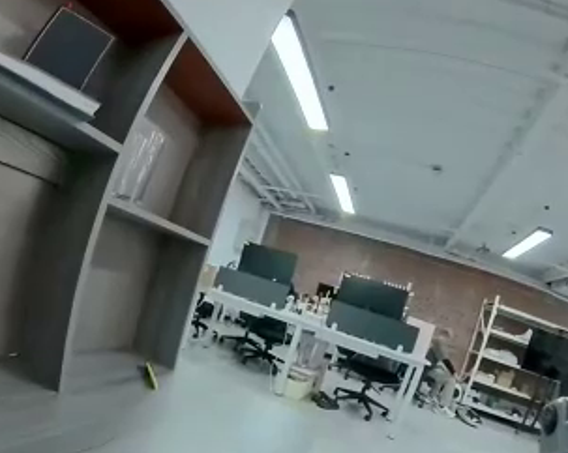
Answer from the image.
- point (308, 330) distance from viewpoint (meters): 2.318
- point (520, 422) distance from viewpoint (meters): 2.907
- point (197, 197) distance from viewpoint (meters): 0.606
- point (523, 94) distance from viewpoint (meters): 1.743
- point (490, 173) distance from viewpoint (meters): 2.749
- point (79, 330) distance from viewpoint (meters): 0.437
